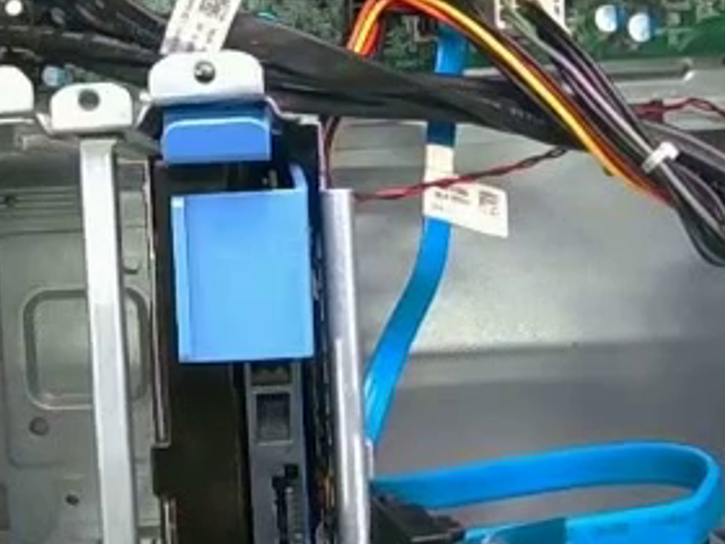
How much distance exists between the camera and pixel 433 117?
9.79 inches

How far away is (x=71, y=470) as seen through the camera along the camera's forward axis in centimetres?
30.8

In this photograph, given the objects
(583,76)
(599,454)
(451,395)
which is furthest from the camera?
(451,395)

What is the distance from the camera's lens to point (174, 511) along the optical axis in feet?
0.539

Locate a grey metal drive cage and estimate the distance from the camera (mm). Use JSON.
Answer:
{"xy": [29, 374], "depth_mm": 304}

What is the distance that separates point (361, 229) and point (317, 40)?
9.8 cm

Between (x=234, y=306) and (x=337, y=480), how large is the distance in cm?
3.7

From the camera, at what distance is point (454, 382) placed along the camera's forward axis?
0.326 m

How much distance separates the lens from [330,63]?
0.751 feet

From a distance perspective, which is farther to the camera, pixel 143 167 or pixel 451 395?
pixel 451 395

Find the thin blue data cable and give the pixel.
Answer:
[620,537]

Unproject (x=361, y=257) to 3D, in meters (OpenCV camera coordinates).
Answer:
(-0.001, -0.004, 0.317)

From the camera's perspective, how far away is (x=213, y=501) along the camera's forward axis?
0.541 ft

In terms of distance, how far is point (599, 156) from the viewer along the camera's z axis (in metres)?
0.252

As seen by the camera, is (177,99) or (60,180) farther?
(60,180)

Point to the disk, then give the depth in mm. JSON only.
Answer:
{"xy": [242, 257], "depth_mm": 157}

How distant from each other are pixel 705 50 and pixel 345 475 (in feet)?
0.645

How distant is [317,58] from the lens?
0.228 metres

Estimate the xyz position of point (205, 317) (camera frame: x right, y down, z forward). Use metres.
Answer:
(-0.024, 0.007, 0.157)

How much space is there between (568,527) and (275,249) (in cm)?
7.5
